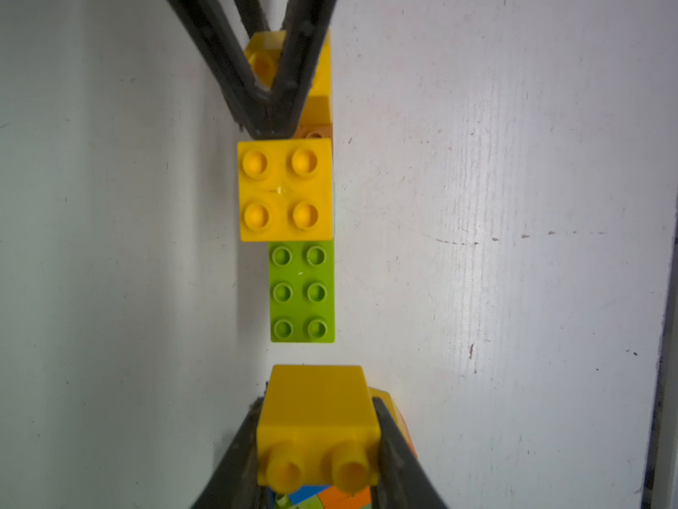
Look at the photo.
Q1. Next: the green brick at (302, 290) or the yellow square brick at (317, 441), which is closer to the camera?
A1. Pretty sure it's the yellow square brick.

Q2. Using depth, how far is the yellow square brick at (317, 441) from the green brick at (302, 290) in millimeters?
A2. Roughly 50 millimeters in a straight line.

Q3. Could you estimate how far the spot at (147, 144) is from the camera in millimeters?
A3. The depth is 186 millimeters.

Q4. How far away from the viewer does the spot at (292, 417) sit in millimeters?
A4. The camera is 74 millimeters from the spot at (292, 417).

